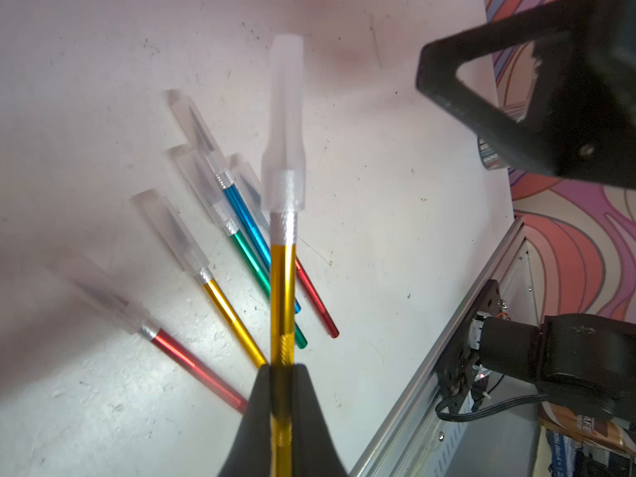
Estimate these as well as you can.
The estimated depth of the whitish protective cap located at <94, 287> from the camera is 125 mm.
Judging from the image, the whitish protective cap located at <94, 287> is about 48 mm long.
The translucent protective cap located at <152, 203> lies at a distance from the whitish protective cap located at <94, 287> of about 44 mm.
